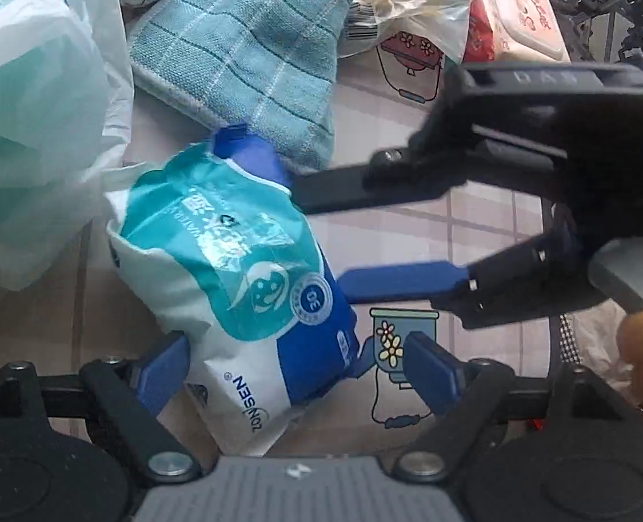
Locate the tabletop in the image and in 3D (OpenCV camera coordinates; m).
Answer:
(481, 239), at (0.116, -0.015, 0.293)

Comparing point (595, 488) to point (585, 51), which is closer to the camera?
point (595, 488)

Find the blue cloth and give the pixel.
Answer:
(248,38)

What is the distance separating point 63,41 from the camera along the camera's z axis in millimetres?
82

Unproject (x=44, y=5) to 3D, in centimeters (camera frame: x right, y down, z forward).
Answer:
(-6.3, -5.8, 6.9)

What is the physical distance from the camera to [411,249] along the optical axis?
0.26 metres

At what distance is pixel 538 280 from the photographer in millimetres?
170

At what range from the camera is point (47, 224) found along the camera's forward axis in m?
0.14

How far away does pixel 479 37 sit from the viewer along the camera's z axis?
11.06 inches

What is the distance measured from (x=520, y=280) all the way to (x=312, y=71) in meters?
0.16

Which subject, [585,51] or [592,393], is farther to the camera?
[585,51]

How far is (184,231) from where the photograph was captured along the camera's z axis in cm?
12.9

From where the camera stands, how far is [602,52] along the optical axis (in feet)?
3.32

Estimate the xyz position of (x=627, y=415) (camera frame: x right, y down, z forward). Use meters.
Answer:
(0.064, 0.033, 0.067)

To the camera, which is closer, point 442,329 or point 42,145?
point 42,145

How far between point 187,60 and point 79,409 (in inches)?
6.79

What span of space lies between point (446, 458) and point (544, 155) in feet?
0.32

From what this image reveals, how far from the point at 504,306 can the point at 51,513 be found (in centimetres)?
18.1

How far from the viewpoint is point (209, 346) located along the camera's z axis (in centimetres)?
13.3
